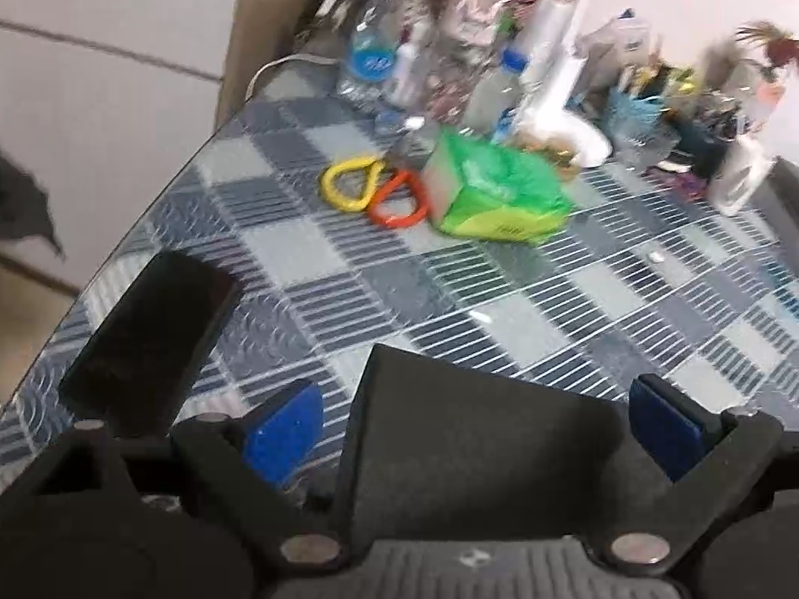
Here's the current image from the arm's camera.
Q: Would nudging the camera rightward bring the black phone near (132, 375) closer to the middle of the view?
(A) no (B) yes
A: (A)
Q: If you average the pixel positions of the green tissue pack and the black phone, is the result to the left or right of the green tissue pack?
(A) left (B) right
A: (A)
